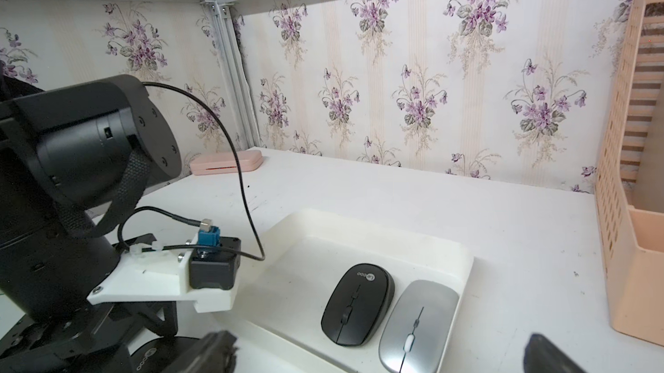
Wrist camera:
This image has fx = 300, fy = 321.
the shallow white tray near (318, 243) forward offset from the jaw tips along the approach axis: 300 millimeters
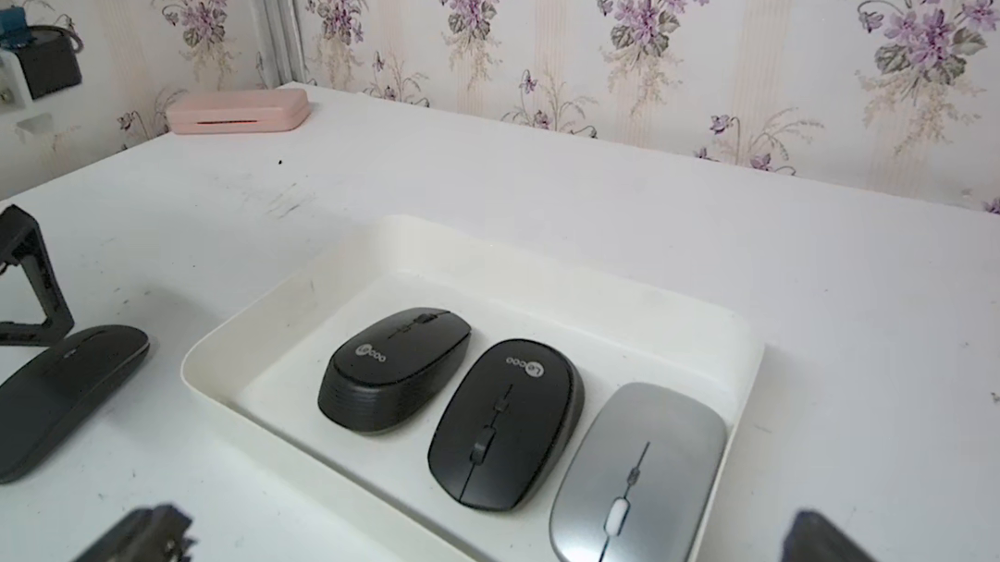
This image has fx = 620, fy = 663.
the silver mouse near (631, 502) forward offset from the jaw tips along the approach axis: 121 millimeters
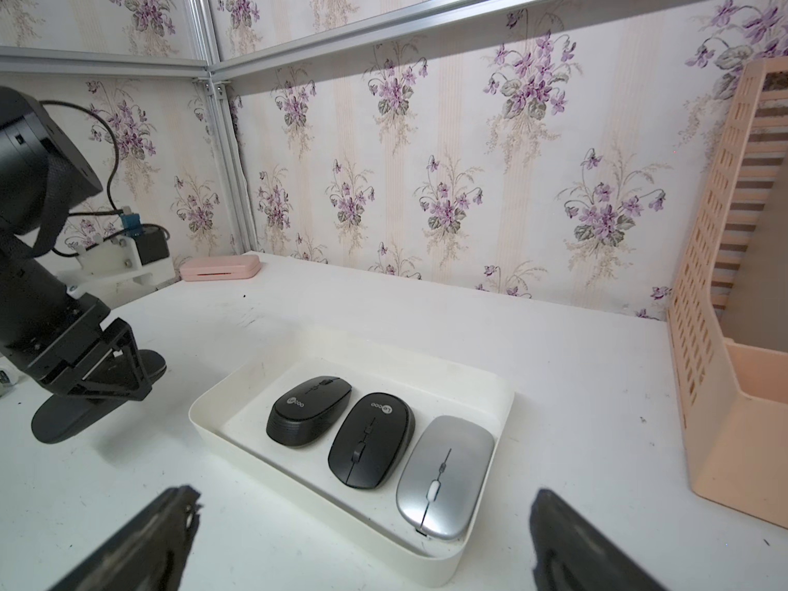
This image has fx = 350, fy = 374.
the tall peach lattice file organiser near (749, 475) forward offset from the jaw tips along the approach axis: 100 millimeters
